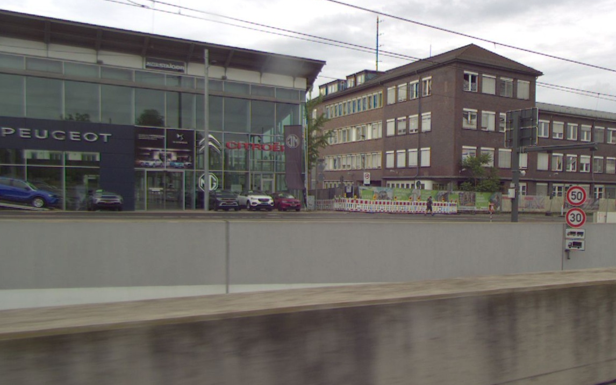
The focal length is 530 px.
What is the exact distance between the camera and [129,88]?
1599 inches

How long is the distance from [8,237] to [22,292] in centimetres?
95

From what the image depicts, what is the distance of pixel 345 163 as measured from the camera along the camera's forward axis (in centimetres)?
7699

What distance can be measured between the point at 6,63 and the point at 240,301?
110 ft

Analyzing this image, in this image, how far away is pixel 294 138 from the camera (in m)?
42.0

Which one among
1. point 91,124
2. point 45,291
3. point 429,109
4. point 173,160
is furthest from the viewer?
point 429,109

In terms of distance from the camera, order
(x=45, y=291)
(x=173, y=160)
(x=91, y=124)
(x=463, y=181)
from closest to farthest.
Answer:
(x=45, y=291), (x=91, y=124), (x=173, y=160), (x=463, y=181)

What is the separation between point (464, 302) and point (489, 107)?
154ft

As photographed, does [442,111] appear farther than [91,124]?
Yes

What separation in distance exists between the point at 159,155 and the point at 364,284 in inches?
1257

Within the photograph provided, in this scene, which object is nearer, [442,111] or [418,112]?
[442,111]

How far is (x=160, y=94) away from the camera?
45.8 m

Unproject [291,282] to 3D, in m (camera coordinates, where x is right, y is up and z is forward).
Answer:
(-0.35, -1.92, 11.92)

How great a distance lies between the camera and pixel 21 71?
124ft

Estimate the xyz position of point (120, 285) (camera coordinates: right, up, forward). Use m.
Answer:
(-3.53, -1.71, 10.58)

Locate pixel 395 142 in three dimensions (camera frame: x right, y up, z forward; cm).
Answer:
(1079, 585, 6391)

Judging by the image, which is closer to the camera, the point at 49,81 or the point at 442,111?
the point at 49,81

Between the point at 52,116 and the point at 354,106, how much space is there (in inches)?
1711

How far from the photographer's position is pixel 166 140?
41980 mm

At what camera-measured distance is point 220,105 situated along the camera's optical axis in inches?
1714

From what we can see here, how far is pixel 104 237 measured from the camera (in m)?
10.4

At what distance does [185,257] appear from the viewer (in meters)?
11.0

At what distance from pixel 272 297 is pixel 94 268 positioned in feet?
11.7
